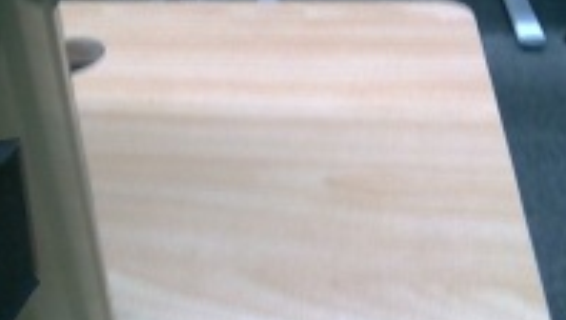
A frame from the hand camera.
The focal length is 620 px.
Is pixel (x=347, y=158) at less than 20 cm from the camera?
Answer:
no
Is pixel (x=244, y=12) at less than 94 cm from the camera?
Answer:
yes
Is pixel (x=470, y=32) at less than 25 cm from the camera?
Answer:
no
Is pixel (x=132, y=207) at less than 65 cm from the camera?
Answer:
yes
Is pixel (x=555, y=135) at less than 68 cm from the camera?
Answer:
no
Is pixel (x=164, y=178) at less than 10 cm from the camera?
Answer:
no
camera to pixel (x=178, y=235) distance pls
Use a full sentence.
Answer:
Relative to the camera, pixel (x=178, y=235) sits at a depth of 24.9 cm.
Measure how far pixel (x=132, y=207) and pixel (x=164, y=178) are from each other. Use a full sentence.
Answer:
The estimated distance from pixel (x=164, y=178) to pixel (x=132, y=207) is 2.1 cm.
